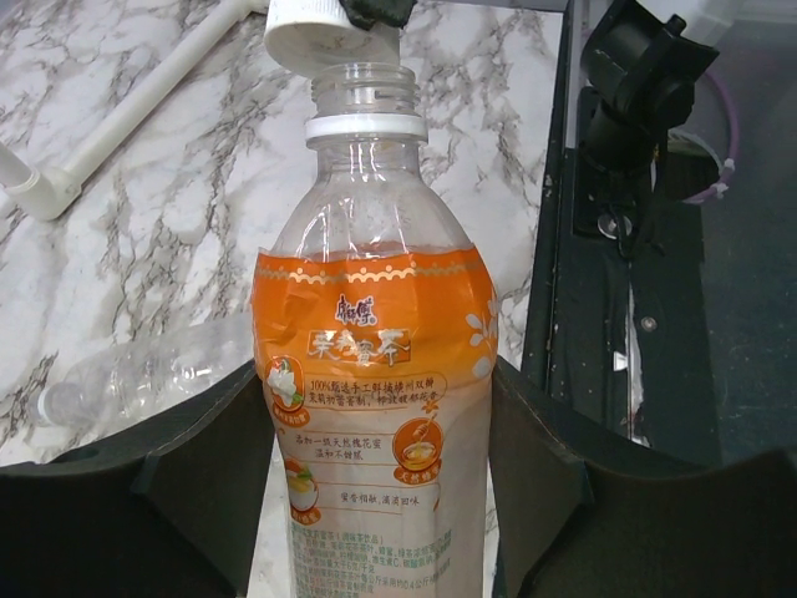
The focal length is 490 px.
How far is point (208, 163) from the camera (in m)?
0.50
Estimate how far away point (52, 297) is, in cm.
43.1
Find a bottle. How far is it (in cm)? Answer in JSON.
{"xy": [375, 305], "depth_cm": 10.2}
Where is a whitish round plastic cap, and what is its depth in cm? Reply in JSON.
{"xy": [311, 36], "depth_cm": 10.5}
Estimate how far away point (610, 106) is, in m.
0.39
